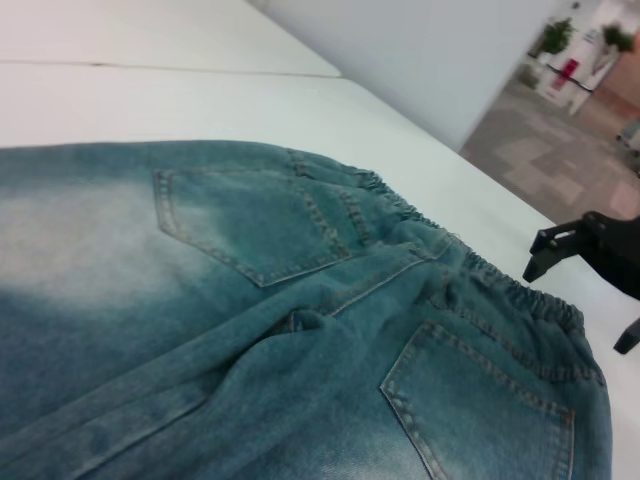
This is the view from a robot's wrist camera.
I need the actual distance from the surface at 559,164 to the surface at 576,200, not the on-screen one. I need it in m. Answer in JSON.
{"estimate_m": 0.62}

Checking: how far is the surface at 576,200 from my camera right now? I need it in m. Answer in JSON.
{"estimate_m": 3.68}

Find the distance between the surface at 574,152 and the camera. I need it in m. Answer in JSON.
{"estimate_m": 4.83}

